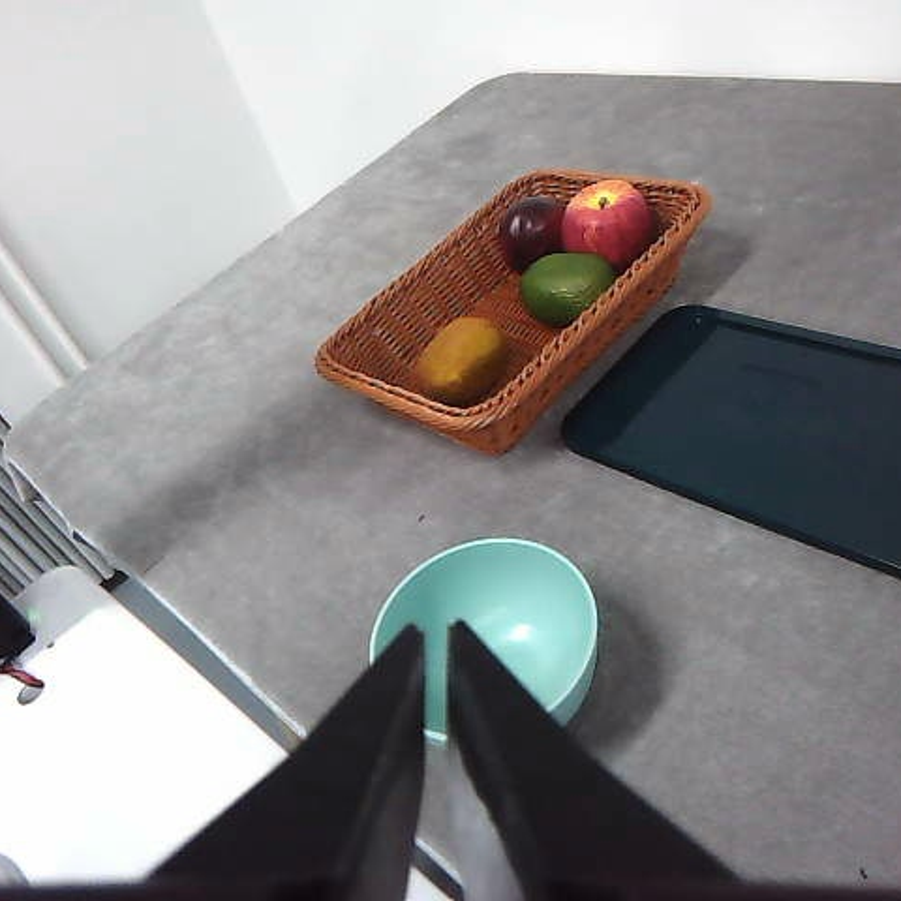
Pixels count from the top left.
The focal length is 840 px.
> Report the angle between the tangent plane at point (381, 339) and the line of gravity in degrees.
18 deg
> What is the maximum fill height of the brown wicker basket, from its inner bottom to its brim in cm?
5 cm
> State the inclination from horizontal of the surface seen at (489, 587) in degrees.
58 deg
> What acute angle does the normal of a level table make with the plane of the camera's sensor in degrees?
41 deg
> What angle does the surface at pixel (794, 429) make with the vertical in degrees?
89 deg
